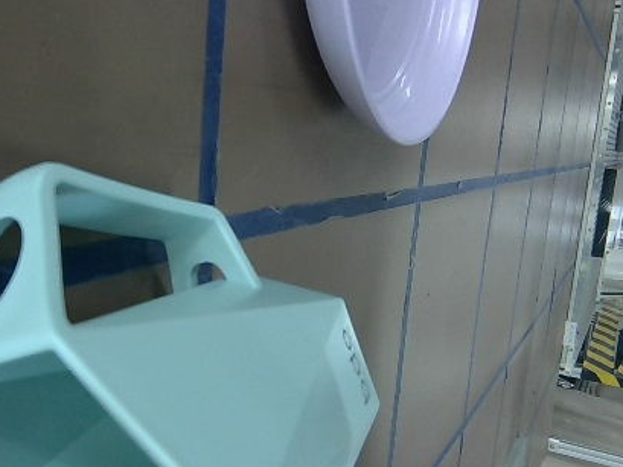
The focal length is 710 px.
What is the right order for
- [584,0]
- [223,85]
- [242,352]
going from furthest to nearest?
[584,0], [223,85], [242,352]

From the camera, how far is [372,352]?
1.327 ft

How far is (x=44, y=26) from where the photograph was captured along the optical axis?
0.152 m

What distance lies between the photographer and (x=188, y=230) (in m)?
0.193

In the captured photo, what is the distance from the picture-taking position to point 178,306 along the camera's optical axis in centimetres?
15.0

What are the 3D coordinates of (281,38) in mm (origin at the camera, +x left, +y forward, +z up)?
(11, 252, 69)

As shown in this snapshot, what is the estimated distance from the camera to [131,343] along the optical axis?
0.121 metres

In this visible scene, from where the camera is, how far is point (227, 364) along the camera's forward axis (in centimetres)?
13.8

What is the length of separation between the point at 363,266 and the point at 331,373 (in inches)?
7.76

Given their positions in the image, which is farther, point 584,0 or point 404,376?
point 584,0

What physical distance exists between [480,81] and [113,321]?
1.569 feet

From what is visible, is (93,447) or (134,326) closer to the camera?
(134,326)

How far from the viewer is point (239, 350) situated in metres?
0.145

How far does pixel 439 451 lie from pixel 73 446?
491 millimetres

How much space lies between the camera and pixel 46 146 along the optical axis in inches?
6.21

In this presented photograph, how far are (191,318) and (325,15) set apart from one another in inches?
5.35

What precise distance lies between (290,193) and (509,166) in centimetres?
49.7

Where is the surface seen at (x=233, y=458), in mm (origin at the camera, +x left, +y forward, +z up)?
(13, 118, -38)

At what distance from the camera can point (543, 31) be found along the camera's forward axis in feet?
2.646

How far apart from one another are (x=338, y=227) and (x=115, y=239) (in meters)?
0.161

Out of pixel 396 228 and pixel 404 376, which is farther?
pixel 404 376

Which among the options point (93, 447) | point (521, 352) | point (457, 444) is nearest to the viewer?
point (93, 447)

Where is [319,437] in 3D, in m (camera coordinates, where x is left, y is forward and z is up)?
(-0.002, 0.149, -0.043)
